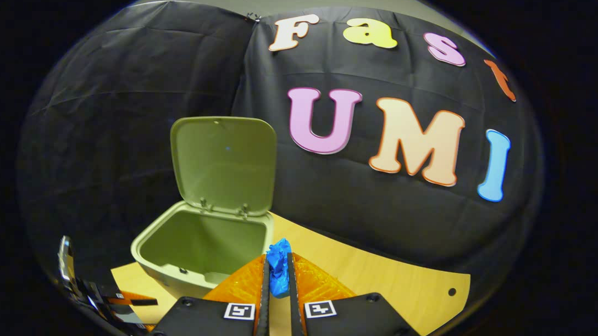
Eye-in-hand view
> Tell me the distance from the viewpoint to the blue paper at column 278, row 266.
4.6 inches
> Camera distance of the surface at column 330, row 113?
27.3 inches
> How far back from the lens is the open green bin at column 201, row 251?
13.0 inches
